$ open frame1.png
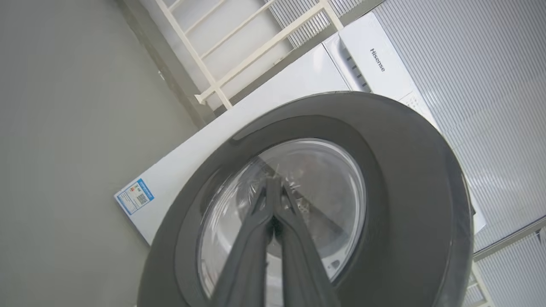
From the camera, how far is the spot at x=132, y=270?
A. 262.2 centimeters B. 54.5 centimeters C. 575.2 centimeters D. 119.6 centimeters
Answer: B
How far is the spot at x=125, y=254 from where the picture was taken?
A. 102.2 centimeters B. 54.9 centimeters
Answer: B
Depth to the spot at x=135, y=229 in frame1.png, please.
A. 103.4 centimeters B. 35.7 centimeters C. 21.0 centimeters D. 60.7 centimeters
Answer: D
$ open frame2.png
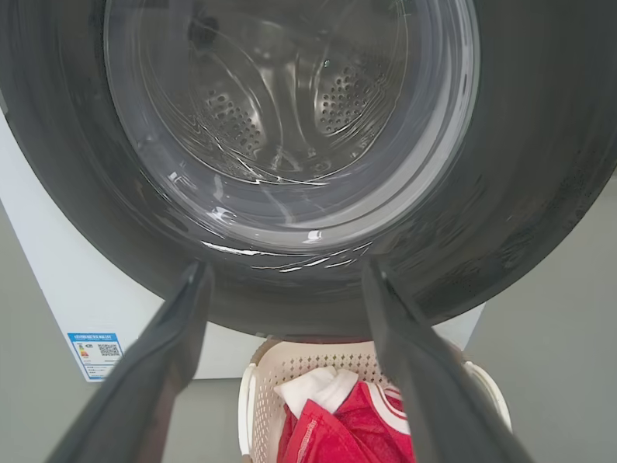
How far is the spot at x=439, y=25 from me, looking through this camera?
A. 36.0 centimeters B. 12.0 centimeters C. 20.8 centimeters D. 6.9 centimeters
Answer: A
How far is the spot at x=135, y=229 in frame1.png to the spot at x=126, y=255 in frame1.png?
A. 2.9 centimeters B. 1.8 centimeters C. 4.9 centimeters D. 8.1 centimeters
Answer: D
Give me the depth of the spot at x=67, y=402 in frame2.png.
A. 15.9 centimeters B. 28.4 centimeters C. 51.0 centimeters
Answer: C
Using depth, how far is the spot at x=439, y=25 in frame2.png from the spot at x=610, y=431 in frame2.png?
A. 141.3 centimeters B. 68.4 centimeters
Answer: B
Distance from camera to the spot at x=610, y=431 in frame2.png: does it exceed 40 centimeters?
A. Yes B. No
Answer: A
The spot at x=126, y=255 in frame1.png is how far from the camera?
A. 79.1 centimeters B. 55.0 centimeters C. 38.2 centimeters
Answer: B
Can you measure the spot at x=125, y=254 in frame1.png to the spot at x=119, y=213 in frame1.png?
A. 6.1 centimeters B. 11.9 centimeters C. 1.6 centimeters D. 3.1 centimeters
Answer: B
